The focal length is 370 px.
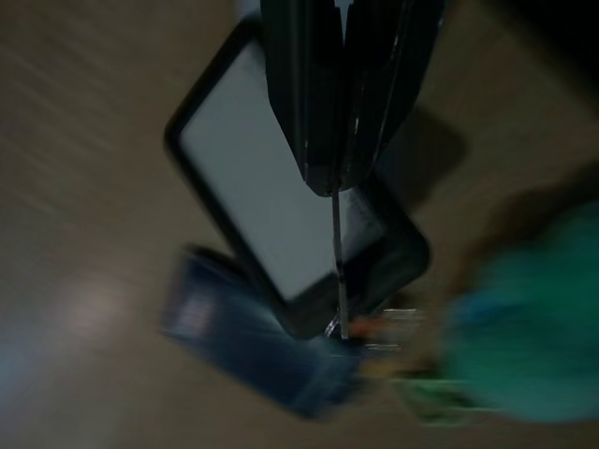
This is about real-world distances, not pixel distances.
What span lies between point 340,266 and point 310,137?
0.06 meters

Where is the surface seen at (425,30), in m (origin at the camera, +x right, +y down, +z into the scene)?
(0.021, -0.033, 0.061)

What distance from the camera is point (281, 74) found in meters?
0.07

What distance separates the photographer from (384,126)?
0.07 m

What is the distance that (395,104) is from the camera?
71 millimetres

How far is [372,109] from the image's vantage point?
0.07 m

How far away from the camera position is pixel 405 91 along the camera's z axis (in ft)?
0.23

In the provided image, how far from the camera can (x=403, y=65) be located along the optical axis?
6.5cm

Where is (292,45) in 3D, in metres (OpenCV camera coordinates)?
(-0.001, -0.032, 0.064)

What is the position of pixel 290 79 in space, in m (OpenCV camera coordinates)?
(-0.002, -0.028, 0.068)

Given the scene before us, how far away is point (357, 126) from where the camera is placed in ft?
0.24

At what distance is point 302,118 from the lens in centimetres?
7.2

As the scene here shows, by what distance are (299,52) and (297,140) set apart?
0.059ft

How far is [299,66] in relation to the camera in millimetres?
65
